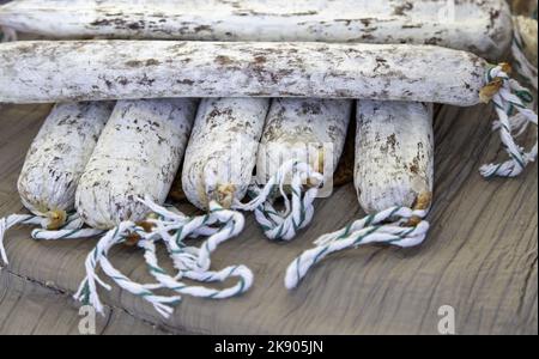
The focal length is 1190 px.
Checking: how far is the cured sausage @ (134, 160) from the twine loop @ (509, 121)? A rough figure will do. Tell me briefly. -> Looks like 232 mm.
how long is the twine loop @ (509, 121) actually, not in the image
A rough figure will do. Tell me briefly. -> That's around 66 mm.
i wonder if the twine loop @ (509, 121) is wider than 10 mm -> Yes.
